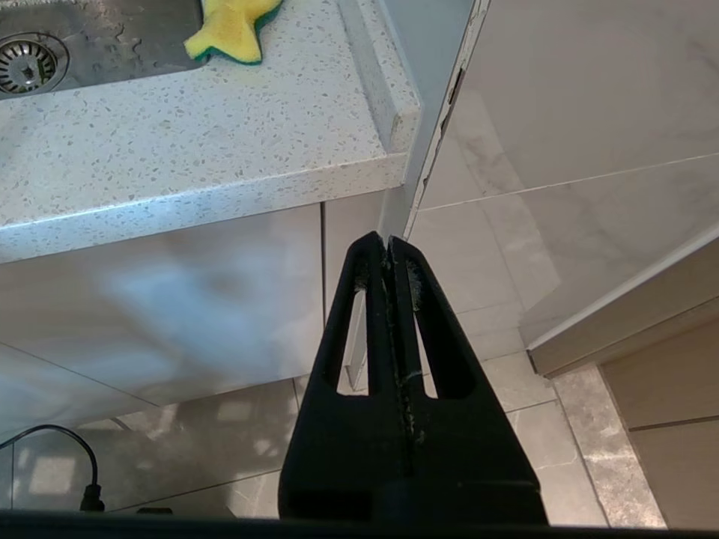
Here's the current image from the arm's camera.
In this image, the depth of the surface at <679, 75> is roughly 25.8 cm.
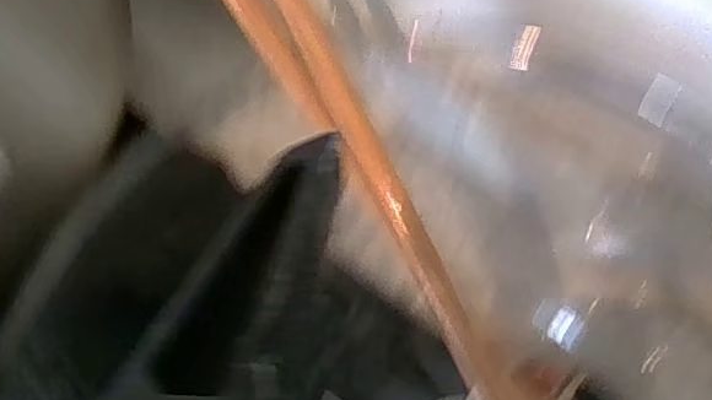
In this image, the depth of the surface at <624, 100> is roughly 20.2 cm.
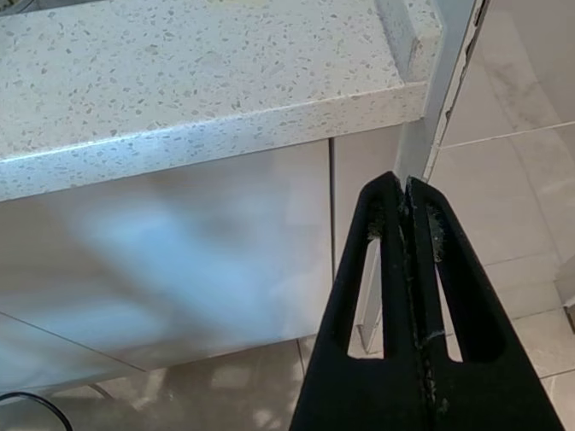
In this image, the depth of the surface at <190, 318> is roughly 71.3 cm.
